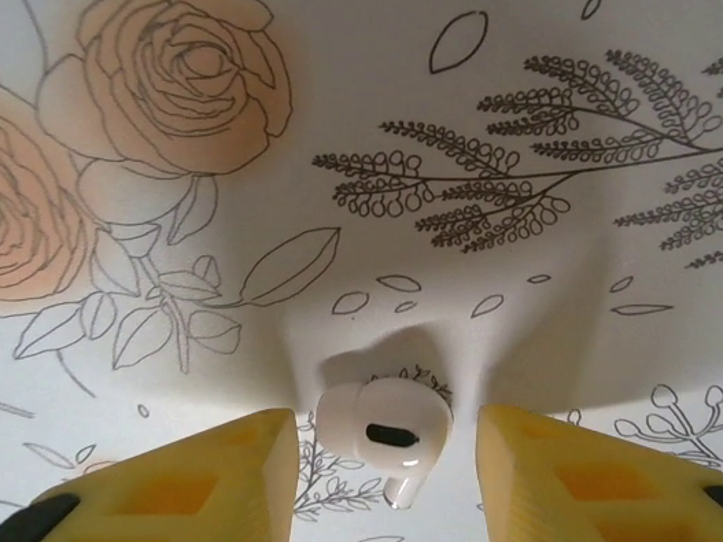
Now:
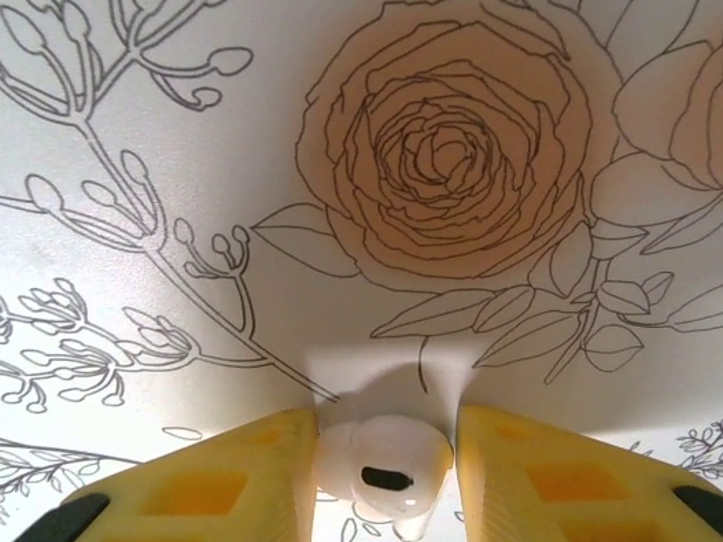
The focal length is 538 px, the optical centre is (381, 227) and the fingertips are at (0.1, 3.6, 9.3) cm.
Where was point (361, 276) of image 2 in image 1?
out of view
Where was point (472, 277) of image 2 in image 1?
[51, 294]
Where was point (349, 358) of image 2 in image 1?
[13, 380]
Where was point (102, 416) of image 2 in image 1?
out of view
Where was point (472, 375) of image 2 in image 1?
[119, 376]
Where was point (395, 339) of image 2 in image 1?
[35, 357]
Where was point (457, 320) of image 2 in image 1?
[69, 332]
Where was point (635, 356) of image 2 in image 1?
[241, 334]
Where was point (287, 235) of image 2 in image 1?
out of view
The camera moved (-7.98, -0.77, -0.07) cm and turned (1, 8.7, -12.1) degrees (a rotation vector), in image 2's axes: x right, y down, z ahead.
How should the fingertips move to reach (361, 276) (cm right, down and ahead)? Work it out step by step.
In image 1: out of view, so can't triangulate
Estimated depth ~ 7.7 cm
Right of the camera = (x - centre x) * depth / focal length = (361 - 381) * 7.7 / 538 = -0.3 cm
Down from the camera = (y - centre y) * depth / focal length = (276 - 227) * 7.7 / 538 = 0.7 cm
From the fingertips = (right, down, depth) - fingertips = (-0.3, 0.7, 7.7) - (0.1, 3.6, 9.3) = (-0.4, -2.9, -1.6) cm
Between the fingers? no
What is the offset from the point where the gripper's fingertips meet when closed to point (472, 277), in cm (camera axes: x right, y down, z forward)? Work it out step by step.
In image 1: (51, 294)
Lens distortion: small
Corrected for the turn = (51, 294) rotated by (-1, -8.7, 12.1) degrees = (-83, 223)
Shift in x = -83 - 472 = -555 px
Pixels from centre = -83 - 381 = -464 px
Depth = (focal length * move right - pixels from centre * move ahead) / shift = (538 * (-7.98) - (-464) * (-0.07)) / (-555) = (-4293.24 - 32.48) / (-555) = -4325.72 / (-555) = 7.8 cm
Right of the camera = (x - centre x) * depth / focal length = (472 - 381) * 7.8 / 538 = 1.3 cm
Down from the camera = (y - centre y) * depth / focal length = (277 - 227) * 7.8 / 538 = 0.7 cm
From the fingertips = (right, down, depth) - fingertips = (1.3, 0.7, 7.8) - (0.1, 3.6, 9.3) = (1.2, -2.9, -1.5) cm
Between the fingers? no
